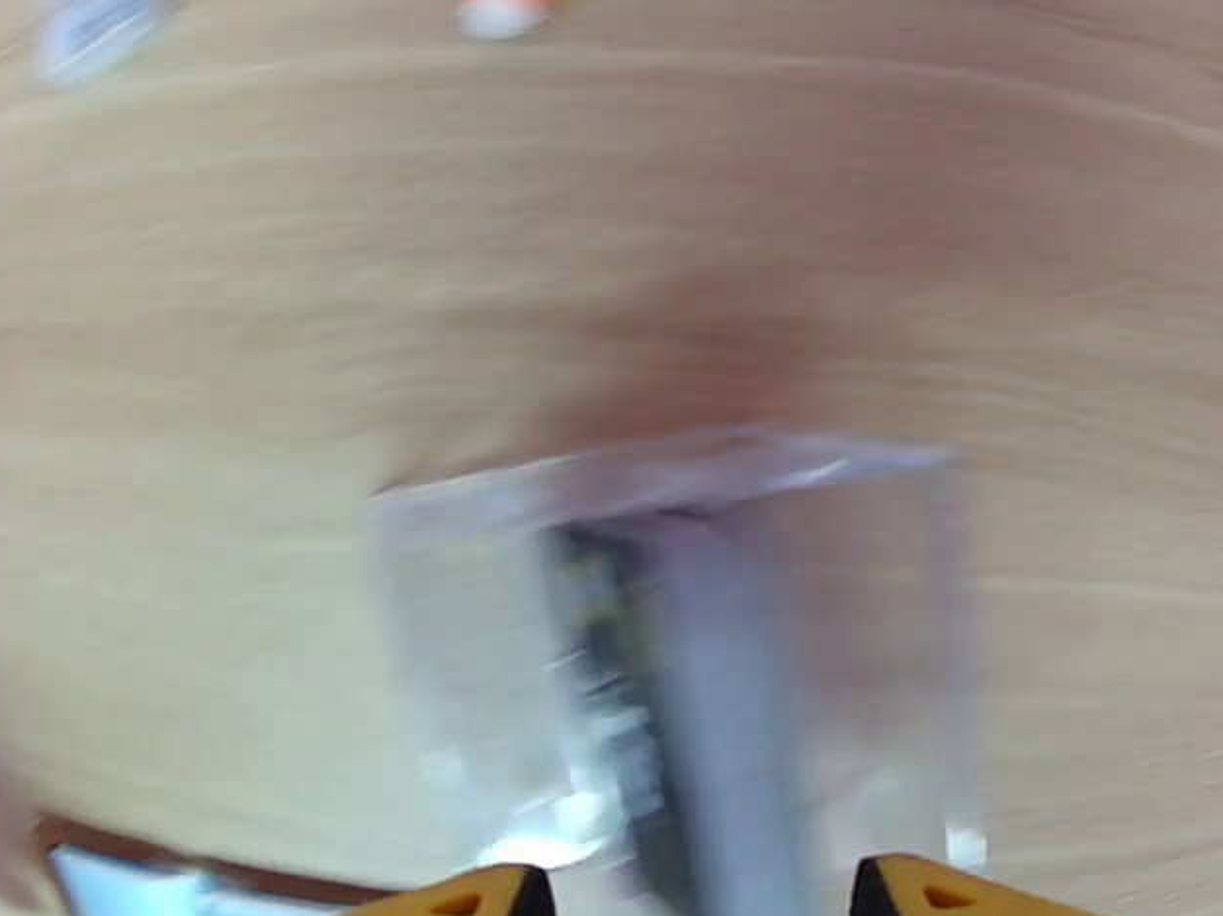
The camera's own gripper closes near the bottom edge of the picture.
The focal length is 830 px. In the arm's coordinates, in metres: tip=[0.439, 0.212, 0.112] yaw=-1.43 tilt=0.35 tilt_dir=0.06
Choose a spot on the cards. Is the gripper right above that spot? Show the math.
Cards: at (725, 733)
Going straight down, the gripper lands at: (697, 758)
Offset right in the picture: about 0.004 m
Offset up in the picture: about 0.005 m
Picture right, in the arm's axes = (cos(yaw), sin(yaw)) = (cos(-1.43), sin(-1.43)) = (0.140, -0.990)
Picture up, in the arm's axes = (-sin(yaw), cos(yaw)) = (0.990, 0.140)
Move = offset right * picture right + offset up * picture up = 0.004 * (0.140, -0.990) + 0.005 * (0.990, 0.140) = (0.006, -0.003) m
New position = tip + move = (0.439, 0.212) + (0.006, -0.003) = (0.445, 0.209) m
Distance to move = sqrt(0.006^2 + (-0.003)^2) = 0.007 m
Lined up (within 0.02 m)? 0.007 < 0.02, so yes
